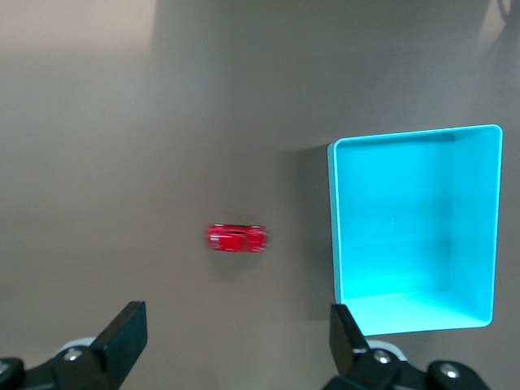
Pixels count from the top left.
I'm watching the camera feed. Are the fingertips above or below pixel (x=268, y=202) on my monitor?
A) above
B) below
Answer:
B
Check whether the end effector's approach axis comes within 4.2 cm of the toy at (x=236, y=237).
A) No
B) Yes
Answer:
A
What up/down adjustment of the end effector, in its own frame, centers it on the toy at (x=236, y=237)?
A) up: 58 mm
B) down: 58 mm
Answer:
B
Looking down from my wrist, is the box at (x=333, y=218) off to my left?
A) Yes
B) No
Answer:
B
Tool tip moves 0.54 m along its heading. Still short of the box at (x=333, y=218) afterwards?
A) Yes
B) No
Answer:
B
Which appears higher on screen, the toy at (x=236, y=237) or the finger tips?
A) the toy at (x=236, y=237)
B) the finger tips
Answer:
A
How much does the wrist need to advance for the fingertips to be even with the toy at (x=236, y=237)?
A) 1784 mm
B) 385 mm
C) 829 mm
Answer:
B
